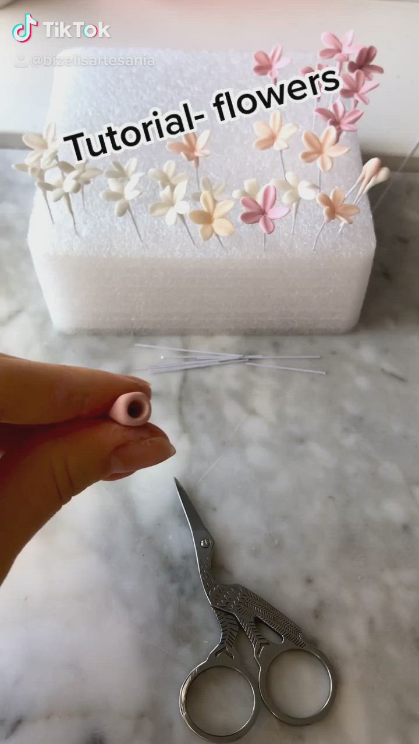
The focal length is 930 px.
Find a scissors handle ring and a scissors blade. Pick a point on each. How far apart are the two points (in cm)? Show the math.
Scissors handle ring: pixel (267, 697), depth ~ 28.2 cm
Scissors blade: pixel (196, 534), depth ~ 30.7 cm
Difference in the image plane ~ 5.0 cm
Depth difference = 30.7 - 28.2 = 2.5 cm
Straight-line distance = sqrt(difference in the image plane**2 + depth difference**2) = sqrt(5.0**2 + 2.5**2) = 5.6 cm
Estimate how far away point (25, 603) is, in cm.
29.9
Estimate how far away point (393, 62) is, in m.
0.431
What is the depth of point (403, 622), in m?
0.299
